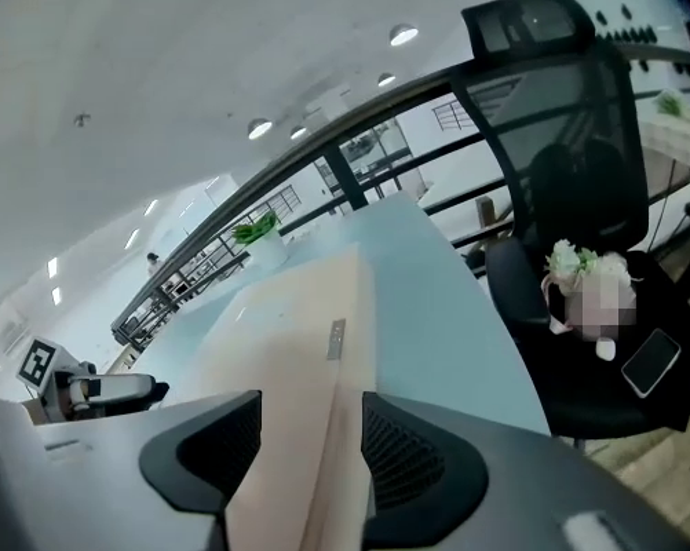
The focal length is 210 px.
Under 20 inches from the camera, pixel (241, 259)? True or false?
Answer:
False.
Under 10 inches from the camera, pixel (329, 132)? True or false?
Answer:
False.
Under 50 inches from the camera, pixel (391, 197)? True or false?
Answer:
True.
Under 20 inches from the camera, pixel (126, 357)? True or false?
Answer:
False.
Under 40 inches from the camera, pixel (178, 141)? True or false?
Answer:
False.
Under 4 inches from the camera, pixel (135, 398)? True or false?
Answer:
False.
